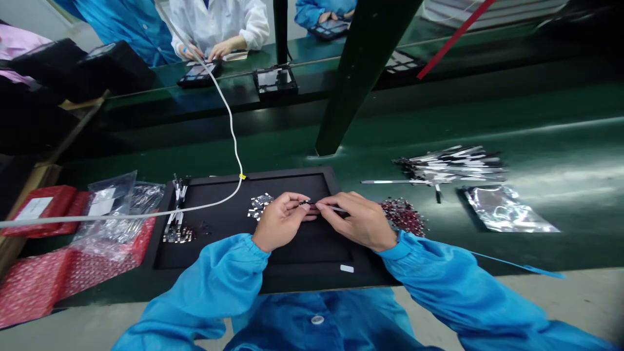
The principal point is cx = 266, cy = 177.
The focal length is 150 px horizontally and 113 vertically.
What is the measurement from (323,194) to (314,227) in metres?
0.098

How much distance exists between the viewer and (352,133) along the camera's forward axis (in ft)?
1.441

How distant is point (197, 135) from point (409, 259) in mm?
1129

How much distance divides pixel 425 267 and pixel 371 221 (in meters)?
0.110

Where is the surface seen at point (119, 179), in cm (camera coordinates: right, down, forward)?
(-43.5, 0.9, 45.6)

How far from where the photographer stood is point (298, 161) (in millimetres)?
407

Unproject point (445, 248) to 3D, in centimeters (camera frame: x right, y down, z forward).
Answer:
(25.1, 13.2, 21.3)

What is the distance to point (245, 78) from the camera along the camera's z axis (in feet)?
3.479

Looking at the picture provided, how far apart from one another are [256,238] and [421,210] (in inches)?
13.63

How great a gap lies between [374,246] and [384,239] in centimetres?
2.1

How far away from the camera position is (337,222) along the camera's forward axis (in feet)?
0.783

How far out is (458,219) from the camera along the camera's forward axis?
305 millimetres

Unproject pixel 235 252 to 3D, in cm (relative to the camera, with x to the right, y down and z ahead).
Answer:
(-4.3, 14.4, 22.1)

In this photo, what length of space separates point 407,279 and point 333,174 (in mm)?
250

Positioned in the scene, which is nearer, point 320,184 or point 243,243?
point 243,243

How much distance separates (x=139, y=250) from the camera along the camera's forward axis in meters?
0.331

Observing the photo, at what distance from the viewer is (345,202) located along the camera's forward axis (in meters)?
0.230

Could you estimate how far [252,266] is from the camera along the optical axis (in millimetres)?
223

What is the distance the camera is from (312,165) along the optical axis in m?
0.397

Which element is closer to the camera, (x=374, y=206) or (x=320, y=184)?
(x=374, y=206)
